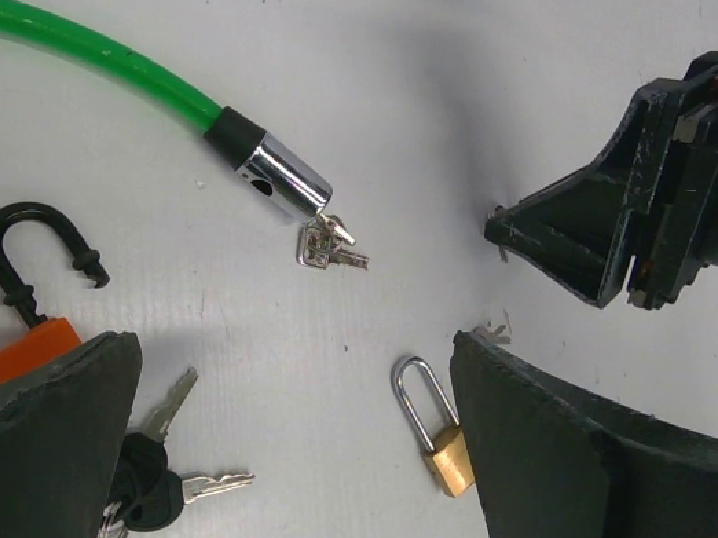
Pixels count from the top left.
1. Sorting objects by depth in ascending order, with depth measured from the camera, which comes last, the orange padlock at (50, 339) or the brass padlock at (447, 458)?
The brass padlock
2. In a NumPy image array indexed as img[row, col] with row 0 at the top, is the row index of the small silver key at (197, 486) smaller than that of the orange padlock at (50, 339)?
No
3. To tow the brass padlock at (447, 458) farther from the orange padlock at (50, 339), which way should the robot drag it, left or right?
Right
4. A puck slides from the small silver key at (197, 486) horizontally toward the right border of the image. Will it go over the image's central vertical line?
Yes
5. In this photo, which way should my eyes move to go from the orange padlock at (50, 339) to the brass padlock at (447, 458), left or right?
Right
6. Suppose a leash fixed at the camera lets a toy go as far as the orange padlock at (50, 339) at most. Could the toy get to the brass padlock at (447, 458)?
No
